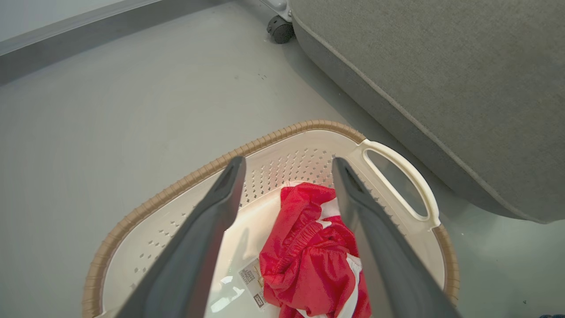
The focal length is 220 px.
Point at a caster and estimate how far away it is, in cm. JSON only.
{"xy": [280, 31], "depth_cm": 50.4}
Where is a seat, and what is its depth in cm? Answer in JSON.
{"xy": [441, 80], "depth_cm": 26.8}
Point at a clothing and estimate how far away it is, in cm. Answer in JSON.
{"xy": [304, 247], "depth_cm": 25.4}
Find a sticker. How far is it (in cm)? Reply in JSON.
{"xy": [253, 282], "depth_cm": 29.2}
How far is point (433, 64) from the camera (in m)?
0.266
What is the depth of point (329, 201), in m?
0.312
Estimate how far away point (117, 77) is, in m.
0.434
